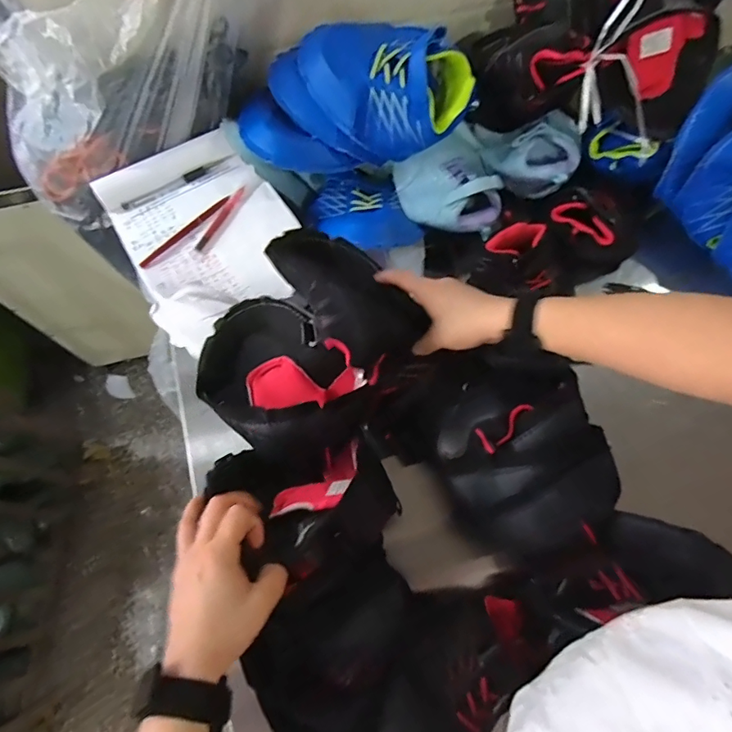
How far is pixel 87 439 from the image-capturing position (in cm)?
134.7

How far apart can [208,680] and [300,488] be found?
0.588 feet

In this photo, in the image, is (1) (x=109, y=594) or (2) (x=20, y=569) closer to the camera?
(2) (x=20, y=569)

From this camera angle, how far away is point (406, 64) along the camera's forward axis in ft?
1.88

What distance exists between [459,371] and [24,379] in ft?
4.17

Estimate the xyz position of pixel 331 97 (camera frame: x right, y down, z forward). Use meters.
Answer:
(-0.043, -0.331, 0.600)

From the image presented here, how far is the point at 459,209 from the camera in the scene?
64.2cm

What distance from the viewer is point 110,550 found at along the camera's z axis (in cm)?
131.4

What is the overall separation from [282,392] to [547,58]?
1.593 feet

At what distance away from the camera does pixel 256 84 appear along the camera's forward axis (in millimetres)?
658

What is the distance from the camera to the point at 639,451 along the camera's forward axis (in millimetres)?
553

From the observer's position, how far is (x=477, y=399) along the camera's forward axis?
510 millimetres

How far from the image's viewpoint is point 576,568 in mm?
465

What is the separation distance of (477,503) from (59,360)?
1395 millimetres

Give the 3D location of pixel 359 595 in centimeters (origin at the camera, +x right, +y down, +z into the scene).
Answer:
(-0.5, 20.1, 42.4)

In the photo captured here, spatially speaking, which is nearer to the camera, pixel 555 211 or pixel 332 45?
pixel 332 45

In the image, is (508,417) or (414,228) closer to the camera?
(508,417)

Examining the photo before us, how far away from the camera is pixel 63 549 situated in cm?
118.3

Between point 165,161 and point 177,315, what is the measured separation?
0.715 ft

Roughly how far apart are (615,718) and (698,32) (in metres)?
0.74

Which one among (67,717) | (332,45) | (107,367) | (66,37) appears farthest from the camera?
(107,367)

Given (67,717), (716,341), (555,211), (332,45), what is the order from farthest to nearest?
(67,717) > (555,211) > (332,45) > (716,341)

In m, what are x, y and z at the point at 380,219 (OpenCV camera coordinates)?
(0.018, -0.188, 0.622)
